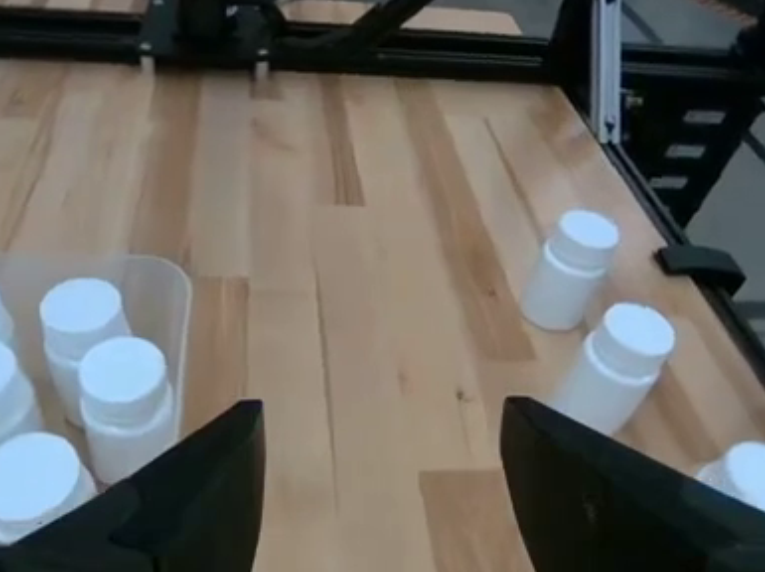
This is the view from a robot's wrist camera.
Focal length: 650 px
range to the bottle cap at (634, 338) (millimeters):
316
the bottle cap at (634, 338) span across (millimeters):
34
